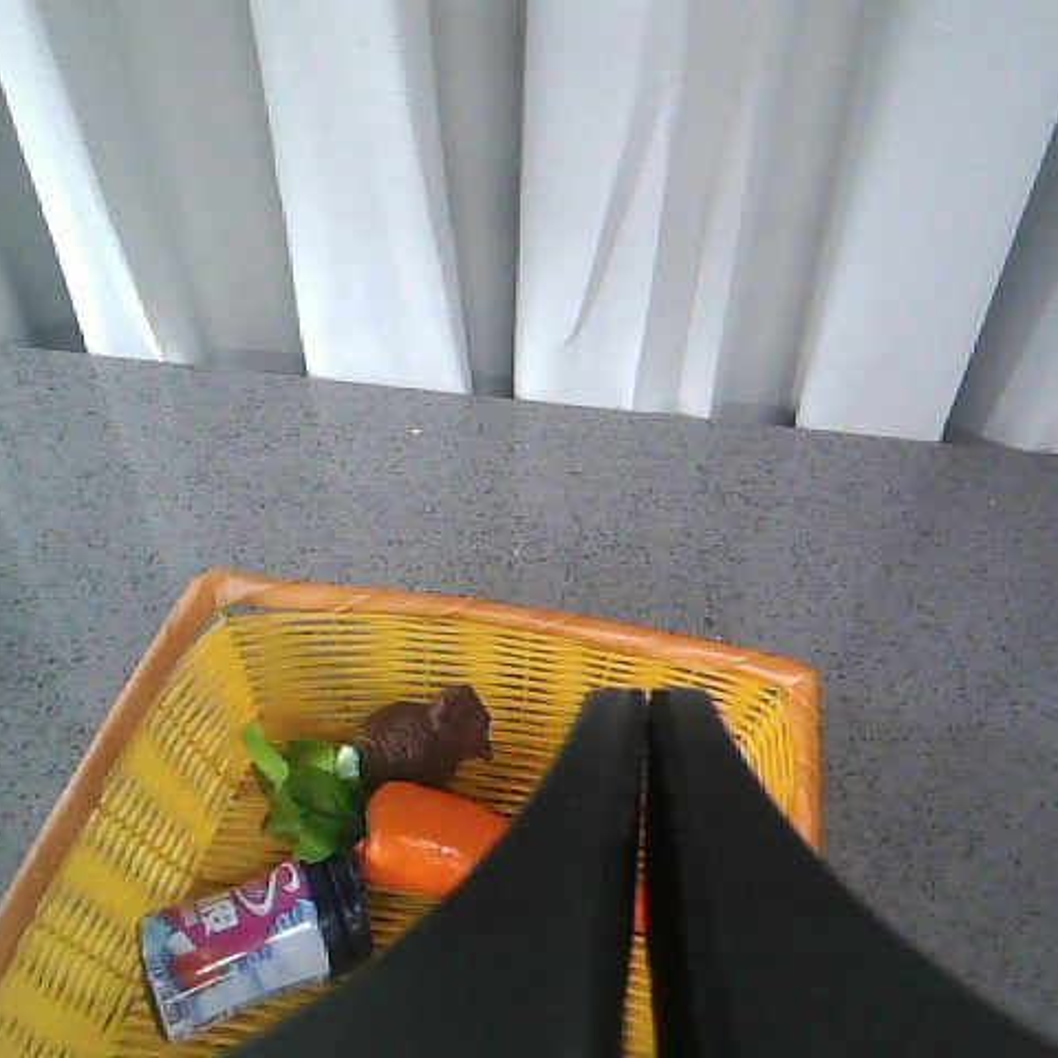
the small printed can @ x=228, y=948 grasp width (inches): 1.6
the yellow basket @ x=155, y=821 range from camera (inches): 17.4
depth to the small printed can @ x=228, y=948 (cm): 40.2
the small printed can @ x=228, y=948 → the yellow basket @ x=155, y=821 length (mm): 69
